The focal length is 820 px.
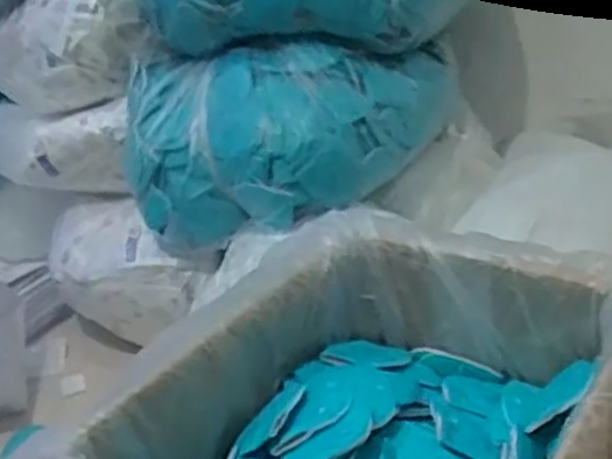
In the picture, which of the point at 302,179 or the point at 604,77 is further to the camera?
the point at 604,77

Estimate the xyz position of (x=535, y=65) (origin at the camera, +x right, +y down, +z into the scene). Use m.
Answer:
(0.599, -0.427, 2.118)

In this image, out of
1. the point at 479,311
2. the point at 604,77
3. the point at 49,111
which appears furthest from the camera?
the point at 604,77

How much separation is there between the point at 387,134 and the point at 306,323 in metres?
0.676

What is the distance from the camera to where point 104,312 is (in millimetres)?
1882

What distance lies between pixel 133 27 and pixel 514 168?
37.11 inches

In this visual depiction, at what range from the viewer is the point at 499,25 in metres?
2.131

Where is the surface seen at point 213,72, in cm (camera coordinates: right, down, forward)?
(-19.3, -32.9, 171.6)

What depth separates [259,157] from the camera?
64.10 inches

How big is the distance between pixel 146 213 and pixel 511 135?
1.030 meters

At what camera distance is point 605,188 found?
1734 mm

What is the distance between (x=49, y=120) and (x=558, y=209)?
114.1cm

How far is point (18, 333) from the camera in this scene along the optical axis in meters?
1.822

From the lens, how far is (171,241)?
1.692 m

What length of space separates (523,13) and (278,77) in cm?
82.0

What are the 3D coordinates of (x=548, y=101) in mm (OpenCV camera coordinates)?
(637, -335, 2135)

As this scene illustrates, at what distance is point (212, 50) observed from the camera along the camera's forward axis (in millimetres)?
1714

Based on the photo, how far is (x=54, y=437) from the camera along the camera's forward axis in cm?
81.8

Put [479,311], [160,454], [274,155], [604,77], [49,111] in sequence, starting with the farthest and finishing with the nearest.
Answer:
1. [604,77]
2. [49,111]
3. [274,155]
4. [479,311]
5. [160,454]

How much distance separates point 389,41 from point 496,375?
0.814 metres

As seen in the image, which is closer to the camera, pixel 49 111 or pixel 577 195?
pixel 577 195

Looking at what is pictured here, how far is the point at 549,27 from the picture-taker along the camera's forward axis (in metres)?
2.083

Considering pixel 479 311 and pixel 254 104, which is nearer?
pixel 479 311
